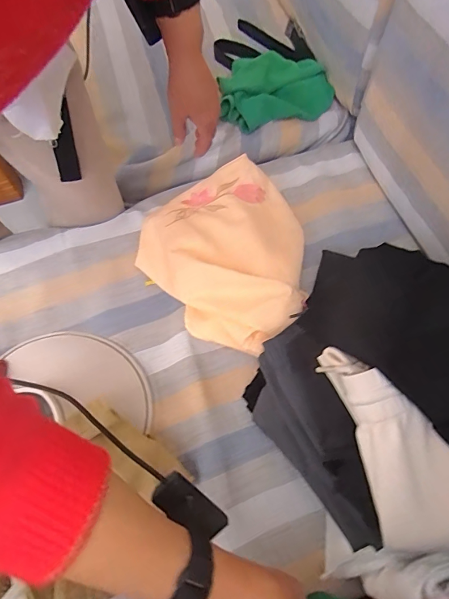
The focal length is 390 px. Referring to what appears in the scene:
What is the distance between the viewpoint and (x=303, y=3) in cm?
88.4

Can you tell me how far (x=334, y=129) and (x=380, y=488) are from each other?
756mm

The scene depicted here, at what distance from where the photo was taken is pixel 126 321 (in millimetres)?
654

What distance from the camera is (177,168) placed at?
0.805m

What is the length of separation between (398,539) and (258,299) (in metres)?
0.333

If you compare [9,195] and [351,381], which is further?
[9,195]

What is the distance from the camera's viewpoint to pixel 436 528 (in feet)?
1.258

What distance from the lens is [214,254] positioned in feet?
2.059

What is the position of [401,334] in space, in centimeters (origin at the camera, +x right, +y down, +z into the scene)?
(23.1, 4.6, 50.6)

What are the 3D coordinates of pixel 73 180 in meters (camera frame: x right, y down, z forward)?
(-0.244, -0.194, 0.627)

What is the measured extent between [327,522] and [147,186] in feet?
2.237

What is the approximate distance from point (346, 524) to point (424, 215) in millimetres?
487

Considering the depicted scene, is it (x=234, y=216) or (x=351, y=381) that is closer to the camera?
(x=351, y=381)

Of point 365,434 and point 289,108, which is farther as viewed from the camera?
point 289,108

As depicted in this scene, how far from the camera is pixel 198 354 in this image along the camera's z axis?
60.7 cm

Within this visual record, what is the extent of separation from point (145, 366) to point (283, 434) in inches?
9.45

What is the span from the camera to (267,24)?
1.104m

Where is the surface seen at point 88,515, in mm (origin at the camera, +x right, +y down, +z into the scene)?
(-90, 142, 255)

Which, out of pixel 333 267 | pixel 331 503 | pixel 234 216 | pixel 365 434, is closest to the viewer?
pixel 365 434

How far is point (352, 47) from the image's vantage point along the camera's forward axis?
2.440 feet

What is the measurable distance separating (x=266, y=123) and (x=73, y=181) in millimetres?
437

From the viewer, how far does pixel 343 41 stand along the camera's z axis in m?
0.766

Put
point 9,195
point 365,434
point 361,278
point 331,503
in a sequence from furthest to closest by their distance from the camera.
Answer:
1. point 9,195
2. point 361,278
3. point 331,503
4. point 365,434
